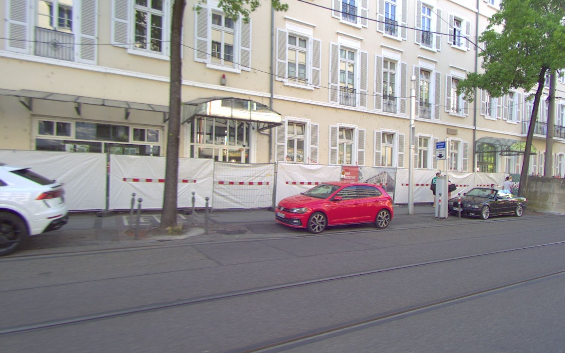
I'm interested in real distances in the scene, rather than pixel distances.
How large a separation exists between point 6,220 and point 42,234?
1.51m

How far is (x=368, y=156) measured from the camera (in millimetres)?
17621

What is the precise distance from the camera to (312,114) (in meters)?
15.9

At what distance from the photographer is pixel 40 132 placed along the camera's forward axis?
11.2 meters

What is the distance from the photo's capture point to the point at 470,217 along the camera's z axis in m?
13.3

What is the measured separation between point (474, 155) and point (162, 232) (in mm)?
21176

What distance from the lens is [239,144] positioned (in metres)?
14.4

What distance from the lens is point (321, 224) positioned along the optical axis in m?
9.79

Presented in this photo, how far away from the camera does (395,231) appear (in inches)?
371

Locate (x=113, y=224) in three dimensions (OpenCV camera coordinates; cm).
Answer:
(-464, 127, 945)

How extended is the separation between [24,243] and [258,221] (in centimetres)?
586

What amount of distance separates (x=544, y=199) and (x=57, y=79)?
22944 mm

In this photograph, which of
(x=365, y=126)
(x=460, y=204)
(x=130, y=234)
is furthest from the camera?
(x=365, y=126)

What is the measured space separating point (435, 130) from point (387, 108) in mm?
4011

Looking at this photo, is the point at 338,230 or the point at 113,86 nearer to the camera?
the point at 338,230

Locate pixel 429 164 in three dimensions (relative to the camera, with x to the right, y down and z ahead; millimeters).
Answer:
(8972, -736, 19831)

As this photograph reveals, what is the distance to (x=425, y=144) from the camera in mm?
19901

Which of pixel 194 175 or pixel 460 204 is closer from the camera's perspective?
pixel 194 175

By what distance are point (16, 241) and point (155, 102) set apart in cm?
714

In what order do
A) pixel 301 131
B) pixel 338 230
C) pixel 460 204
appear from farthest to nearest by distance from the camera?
1. pixel 301 131
2. pixel 460 204
3. pixel 338 230

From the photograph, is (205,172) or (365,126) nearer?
(205,172)

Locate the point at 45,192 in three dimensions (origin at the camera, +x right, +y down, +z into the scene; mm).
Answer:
(-4660, 298, 6815)

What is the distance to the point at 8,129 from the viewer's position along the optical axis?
1077cm
